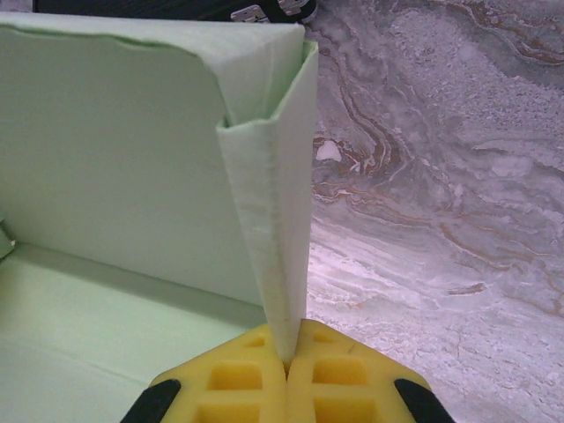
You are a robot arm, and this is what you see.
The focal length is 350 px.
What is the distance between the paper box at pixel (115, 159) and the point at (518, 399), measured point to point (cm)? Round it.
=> 28 cm
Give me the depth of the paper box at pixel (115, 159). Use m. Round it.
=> 0.11 m
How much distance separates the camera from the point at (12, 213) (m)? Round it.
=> 0.15 m
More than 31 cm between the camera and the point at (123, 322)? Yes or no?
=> no
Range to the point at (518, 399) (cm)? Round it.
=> 23 cm
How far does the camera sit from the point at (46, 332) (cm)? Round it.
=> 13 cm
